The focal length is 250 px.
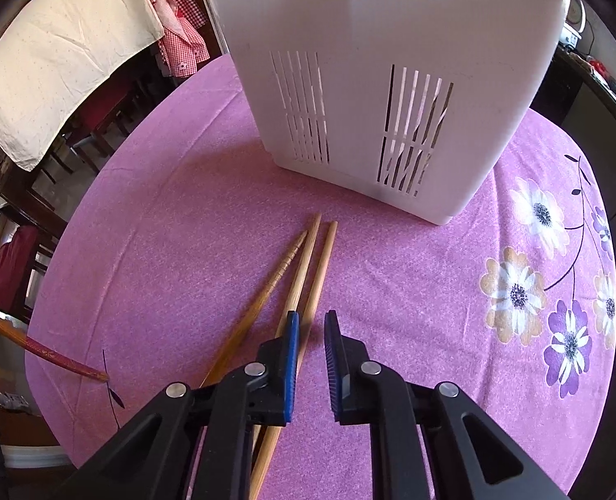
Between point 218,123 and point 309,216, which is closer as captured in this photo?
point 309,216

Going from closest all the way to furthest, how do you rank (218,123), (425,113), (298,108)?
(425,113) < (298,108) < (218,123)

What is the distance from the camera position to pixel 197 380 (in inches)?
4.91

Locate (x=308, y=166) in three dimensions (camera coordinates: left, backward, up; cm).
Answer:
(0.0, -16.0, 5.5)

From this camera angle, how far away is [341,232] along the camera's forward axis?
15.3cm

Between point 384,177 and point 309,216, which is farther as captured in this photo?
point 309,216

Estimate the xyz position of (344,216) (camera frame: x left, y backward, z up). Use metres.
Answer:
(-0.023, -0.157, 0.021)

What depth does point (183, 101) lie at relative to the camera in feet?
0.850

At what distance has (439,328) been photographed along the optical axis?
4.77 inches

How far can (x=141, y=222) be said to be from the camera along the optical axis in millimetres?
179

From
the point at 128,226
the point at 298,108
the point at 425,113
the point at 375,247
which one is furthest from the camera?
the point at 128,226

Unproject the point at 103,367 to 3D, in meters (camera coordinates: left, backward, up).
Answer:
(0.157, -0.131, -0.088)

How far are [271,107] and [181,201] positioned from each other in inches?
4.19

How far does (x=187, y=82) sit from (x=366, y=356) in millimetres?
407

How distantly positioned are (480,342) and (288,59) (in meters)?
0.176

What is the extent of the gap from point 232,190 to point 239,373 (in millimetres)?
137

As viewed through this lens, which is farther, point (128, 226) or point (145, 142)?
point (145, 142)

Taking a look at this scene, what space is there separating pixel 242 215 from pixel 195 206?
42 mm

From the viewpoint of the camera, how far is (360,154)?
12.6 cm

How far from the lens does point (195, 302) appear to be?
14.5 centimetres

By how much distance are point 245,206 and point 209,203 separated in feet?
0.098

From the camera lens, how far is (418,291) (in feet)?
0.435

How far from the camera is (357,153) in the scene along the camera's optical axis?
5.01 inches
